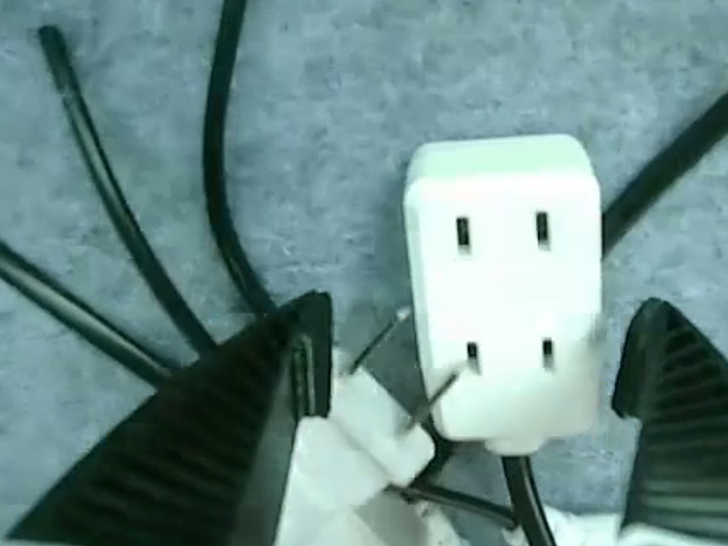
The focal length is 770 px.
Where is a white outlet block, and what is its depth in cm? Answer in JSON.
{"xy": [502, 281], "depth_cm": 13.1}
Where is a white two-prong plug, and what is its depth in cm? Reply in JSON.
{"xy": [370, 423], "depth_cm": 14.7}
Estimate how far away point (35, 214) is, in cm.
15.3
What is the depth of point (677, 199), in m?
0.147
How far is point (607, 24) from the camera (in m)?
0.136
